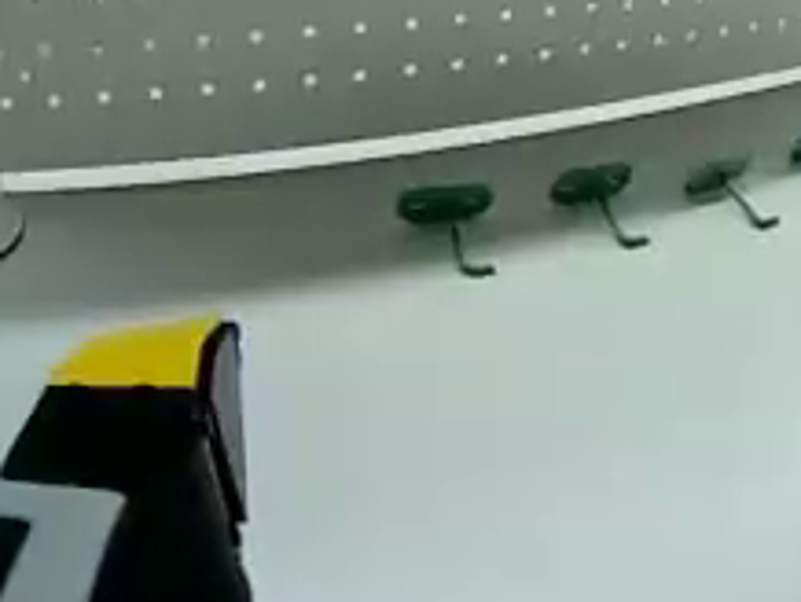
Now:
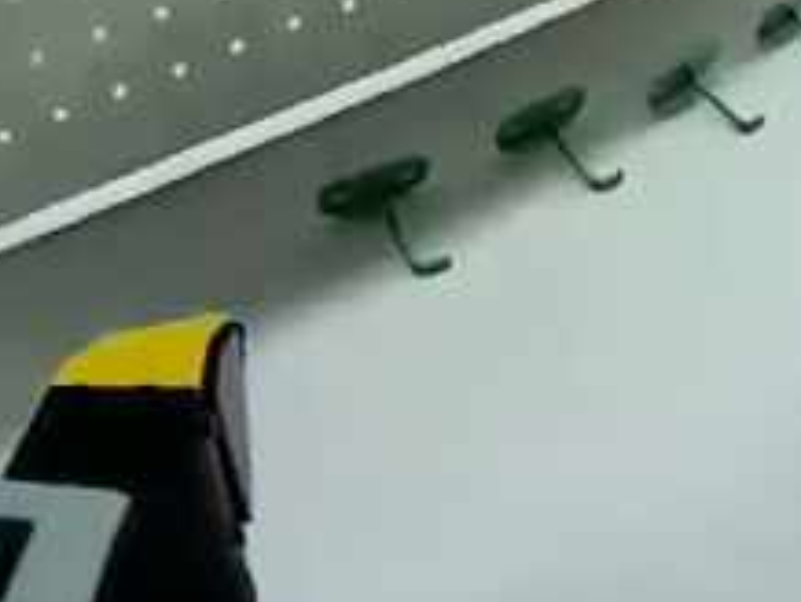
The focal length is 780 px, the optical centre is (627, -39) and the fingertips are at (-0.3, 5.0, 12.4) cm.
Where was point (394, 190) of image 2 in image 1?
[460, 212]
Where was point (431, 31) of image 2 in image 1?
[516, 104]
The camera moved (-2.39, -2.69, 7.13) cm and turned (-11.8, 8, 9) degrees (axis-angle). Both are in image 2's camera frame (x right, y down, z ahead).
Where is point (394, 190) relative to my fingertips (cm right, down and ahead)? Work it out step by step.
Match in image 1: (460, 212)
Lens distortion: large, but it mostly cancels out here
With the camera's turn undone = (460, 212) rotated by (11.8, -8, -9) degrees = (382, 81)
Disparity in y = 81 - 190 = -109 px
Pixels from centre = 81 - (-39) = 120 px
Depth = (focal length * move down - pixels from centre * move ahead) / disparity = (780 * (-2.69) - 120 * 7.13) / (-109) = (-2098.2 - 855.6) / (-109) = -2953.8 / (-109) = 27.1 cm
Right of the camera ≈ -8.7 cm
Down from the camera ≈ 8.5 cm
From the fingertips = (right, down, depth) - fingertips = (-8.7, 8.5, 27.1) - (-0.3, 5.0, 12.4) = (-8.4, 3.5, 14.7) cm
Between the fingers? no
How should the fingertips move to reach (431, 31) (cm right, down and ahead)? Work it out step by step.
Match in image 1: (516, 104)
Lens distortion: small
With the camera's turn undone = (516, 104) rotated by (11.8, -8, -9) degrees = (417, -32)
Disparity in y = -32 - 31 = -63 px
Pixels from centre = -32 - (-39) = 7 px
Depth = (focal length * move down - pixels from centre * move ahead) / disparity = (780 * (-2.69) - 7 * 7.13) / (-63) = (-2098.2 - 49.91) / (-63) = -2148.11 / (-63) = 34.1 cm
Right of the camera ≈ -8.8 cm
Down from the camera ≈ 3.1 cm
From the fingertips = (right, down, depth) - fingertips = (-8.8, 3.1, 34.1) - (-0.3, 5.0, 12.4) = (-8.5, -1.9, 21.7) cm
Between the fingers? no
